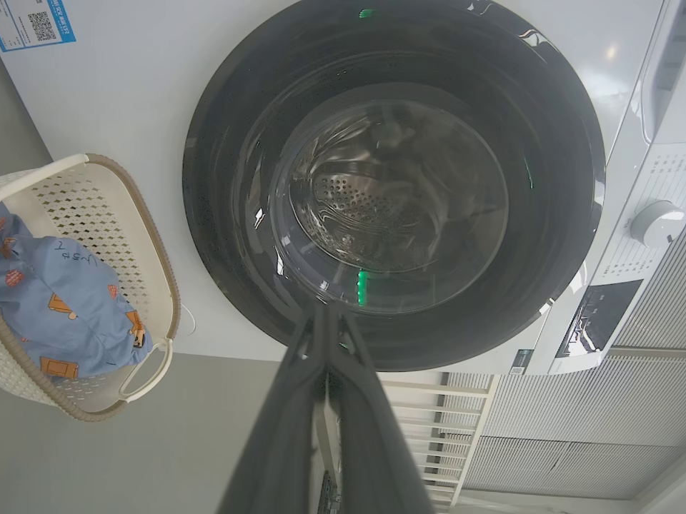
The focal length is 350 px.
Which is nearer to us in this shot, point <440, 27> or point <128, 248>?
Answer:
Point <440, 27> is closer.
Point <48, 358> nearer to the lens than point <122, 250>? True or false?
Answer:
true
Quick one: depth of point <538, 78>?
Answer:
304 millimeters, roughly.
